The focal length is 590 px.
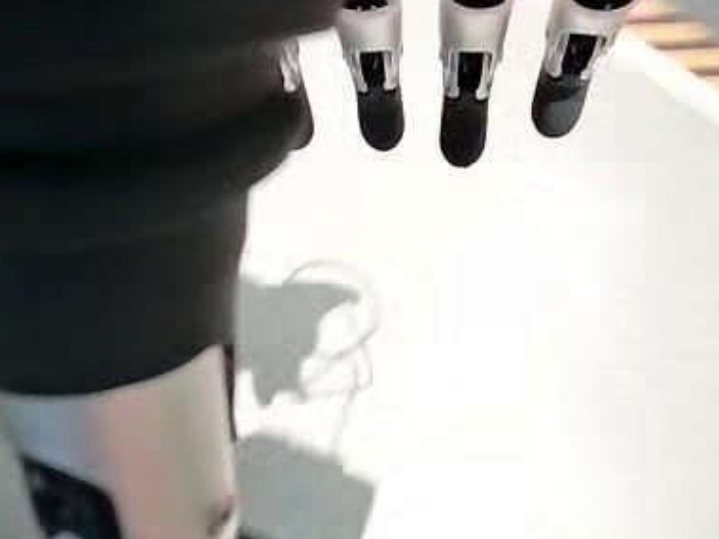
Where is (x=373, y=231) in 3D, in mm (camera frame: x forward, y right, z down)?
(685, 17, -43)

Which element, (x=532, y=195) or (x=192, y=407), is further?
(x=532, y=195)

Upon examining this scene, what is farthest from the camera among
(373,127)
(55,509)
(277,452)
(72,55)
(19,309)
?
(277,452)

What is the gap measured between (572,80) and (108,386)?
0.449 ft

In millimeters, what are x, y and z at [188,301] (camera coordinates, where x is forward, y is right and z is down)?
(97, -28, 5)

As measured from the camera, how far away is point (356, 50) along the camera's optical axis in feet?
0.553

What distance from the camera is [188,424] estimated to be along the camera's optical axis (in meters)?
0.120

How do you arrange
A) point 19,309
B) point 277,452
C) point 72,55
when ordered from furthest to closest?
1. point 277,452
2. point 19,309
3. point 72,55

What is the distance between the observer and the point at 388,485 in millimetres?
600

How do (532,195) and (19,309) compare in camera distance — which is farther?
(532,195)

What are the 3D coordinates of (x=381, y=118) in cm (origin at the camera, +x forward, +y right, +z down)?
(19.6, 0.7, -4.9)

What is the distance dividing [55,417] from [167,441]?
0.070ft

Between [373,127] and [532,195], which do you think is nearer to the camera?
[373,127]

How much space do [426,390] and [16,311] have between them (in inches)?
22.72

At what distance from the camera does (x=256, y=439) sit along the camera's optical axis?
0.603 meters

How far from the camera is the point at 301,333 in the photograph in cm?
64.3

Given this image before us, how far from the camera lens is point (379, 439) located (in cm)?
61.6

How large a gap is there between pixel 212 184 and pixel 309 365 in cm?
57.8

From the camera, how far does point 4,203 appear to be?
6.2cm

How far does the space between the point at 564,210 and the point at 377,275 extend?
9.86 inches

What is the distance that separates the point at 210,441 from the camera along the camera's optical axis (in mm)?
129

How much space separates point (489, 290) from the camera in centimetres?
68.1

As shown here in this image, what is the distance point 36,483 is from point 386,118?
14.1cm
